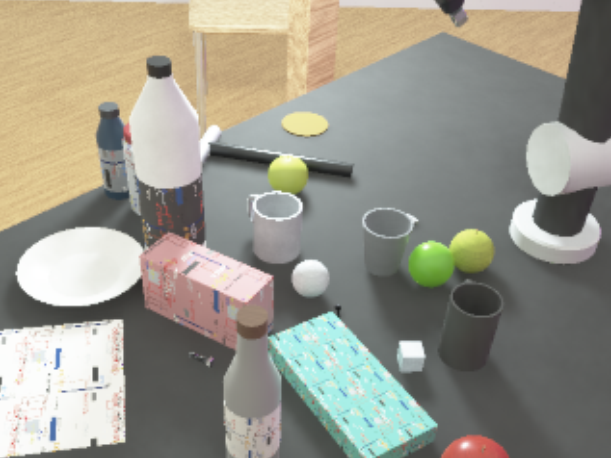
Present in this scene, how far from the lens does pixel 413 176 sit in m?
1.347

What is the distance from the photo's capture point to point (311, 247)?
116.9cm

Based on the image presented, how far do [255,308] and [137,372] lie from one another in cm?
30.5

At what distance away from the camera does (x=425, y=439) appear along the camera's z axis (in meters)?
0.860

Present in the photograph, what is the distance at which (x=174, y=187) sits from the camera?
1.006 m

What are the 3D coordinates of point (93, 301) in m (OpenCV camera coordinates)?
(-0.287, 0.099, 1.022)

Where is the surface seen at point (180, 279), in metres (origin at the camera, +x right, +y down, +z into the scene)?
(-0.161, 0.066, 0.968)

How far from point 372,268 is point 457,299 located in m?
0.176

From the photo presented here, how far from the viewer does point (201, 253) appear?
3.270 ft

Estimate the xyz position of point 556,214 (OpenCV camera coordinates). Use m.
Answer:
(0.382, -0.022, 1.143)

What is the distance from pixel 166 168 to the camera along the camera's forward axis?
986 mm

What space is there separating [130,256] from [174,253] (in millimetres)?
144

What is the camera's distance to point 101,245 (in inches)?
44.67

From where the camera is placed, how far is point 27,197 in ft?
8.611

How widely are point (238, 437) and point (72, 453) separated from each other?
210mm

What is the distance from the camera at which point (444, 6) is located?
1.302 m
